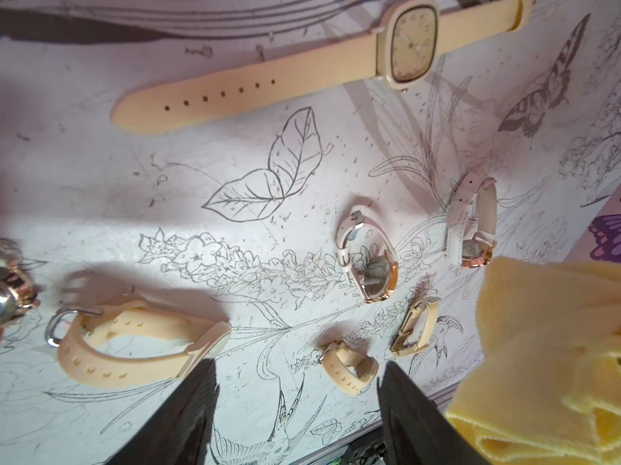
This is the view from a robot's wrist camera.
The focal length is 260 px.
how far the looped beige watch located at column 132, row 341 from the square dial located at column 414, row 43

About 20 cm.

How far does the surface at column 455, row 64 sit from the surface at column 209, row 231?

About 16 cm.

Estimate how far from the lens the surface at column 209, row 231 is.

About 13 cm.

How far would I have to move to get from the yellow cloth located at column 565, row 341 to the surface at column 259, row 153 in a straight line?

About 15 cm.

Along the viewing direction, how far away is the surface at column 525, row 202?

About 29 cm.

